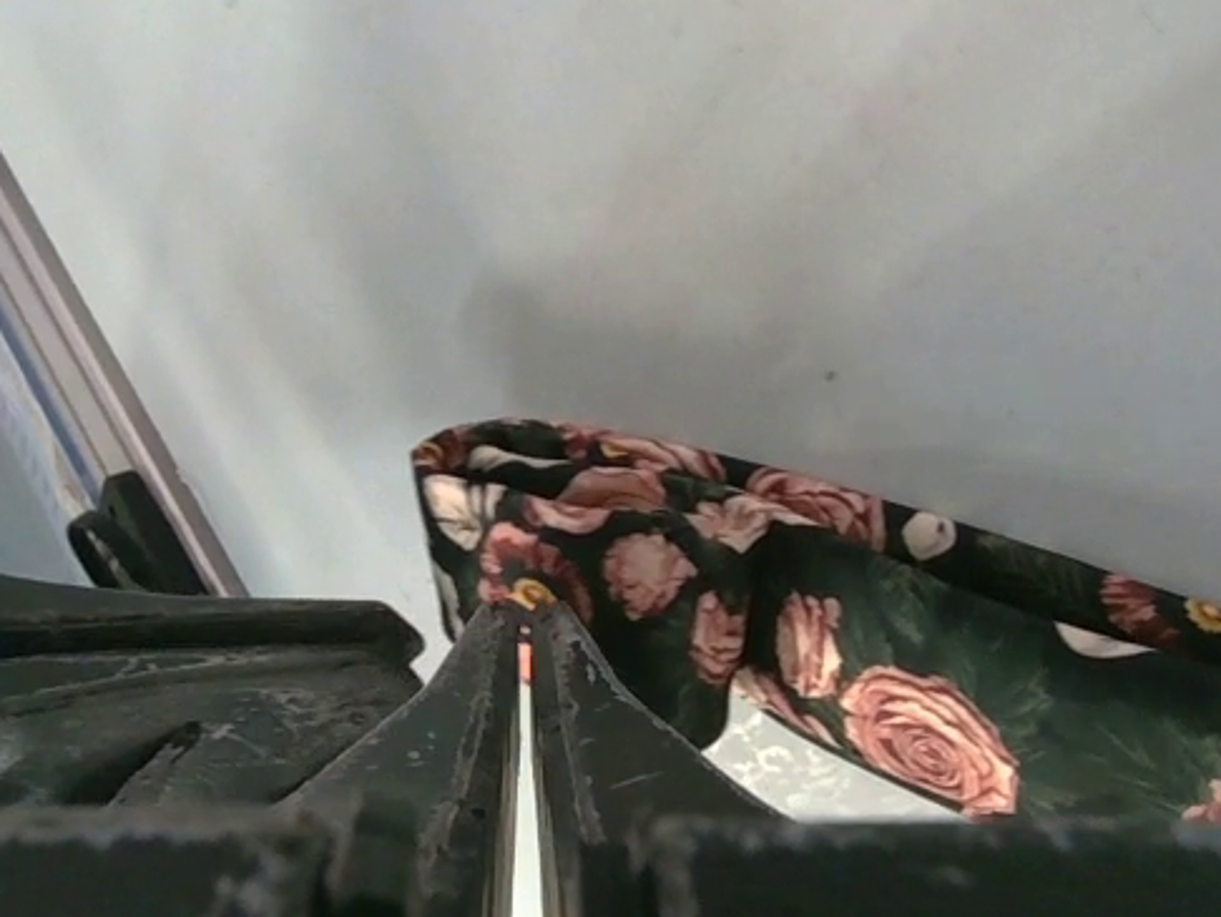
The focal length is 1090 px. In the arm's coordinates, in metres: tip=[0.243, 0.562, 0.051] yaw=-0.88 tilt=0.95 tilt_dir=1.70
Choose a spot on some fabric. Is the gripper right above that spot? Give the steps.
Fabric: at (1046, 687)
Where the gripper would land: (707, 531)
Gap right in the image ≈ 0.060 m
Gap up in the image ≈ 0.008 m, after correcting for the viewing angle (in raw pixels, the point is below the landing spot)
Image right, in the arm's axes = (cos(yaw), sin(yaw)) = (cos(-0.88), sin(-0.88)) = (0.637, -0.771)
Image up, in the arm's axes = (-sin(yaw), cos(yaw)) = (0.771, 0.637)
Move = gap right × image right + gap up × image up = 0.060 × (0.637, -0.771) + 0.008 × (0.771, 0.637) = (0.044, -0.041) m
New position = tip + move = (0.243, 0.562) + (0.044, -0.041) = (0.287, 0.521) m
Length of the move = √(0.044² + (-0.041)²) = 0.060 m
Lined up (within 0.02 m)? 0.060 ≥ 0.02, so no
